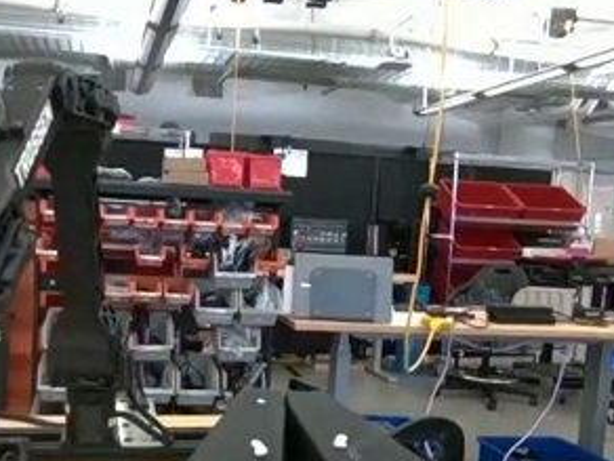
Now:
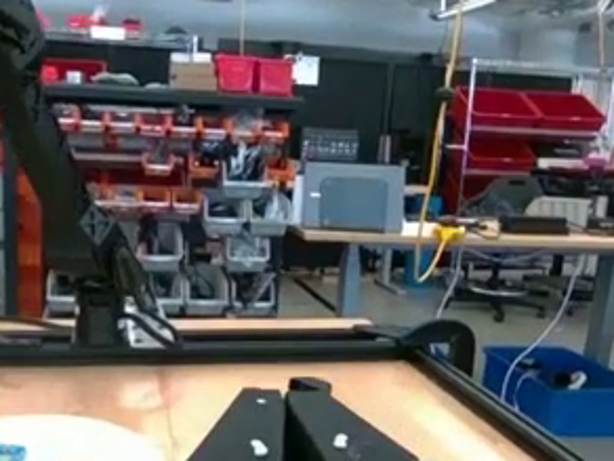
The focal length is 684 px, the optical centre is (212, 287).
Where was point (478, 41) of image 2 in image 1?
[459, 135]
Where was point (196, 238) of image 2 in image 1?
[187, 327]
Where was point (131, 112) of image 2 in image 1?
[124, 205]
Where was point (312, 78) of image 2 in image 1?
[300, 171]
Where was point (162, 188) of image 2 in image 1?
[154, 278]
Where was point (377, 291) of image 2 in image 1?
[368, 378]
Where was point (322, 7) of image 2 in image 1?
[310, 104]
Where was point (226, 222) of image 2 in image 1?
[217, 312]
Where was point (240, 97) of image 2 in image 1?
[231, 191]
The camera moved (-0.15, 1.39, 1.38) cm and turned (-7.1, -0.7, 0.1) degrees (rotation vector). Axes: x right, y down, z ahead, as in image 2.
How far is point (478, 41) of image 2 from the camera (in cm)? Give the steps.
Same point in image 1: (459, 135)
Lens distortion: small
Corrected for the turn = (459, 135) rotated by (7.1, 0.7, -0.1) degrees = (477, 42)
Shift in x = 477 - 478 = -1 px, too small to triangulate
Estimated depth ~ 501.9 cm
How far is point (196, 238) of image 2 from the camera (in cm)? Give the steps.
Same point in image 1: (187, 327)
Lens distortion: small
Corrected for the turn = (187, 327) rotated by (7.1, 0.7, -0.1) degrees = (195, 242)
Shift in y = 242 - 238 = 4 px, too small to triangulate
Estimated depth ~ 231.9 cm
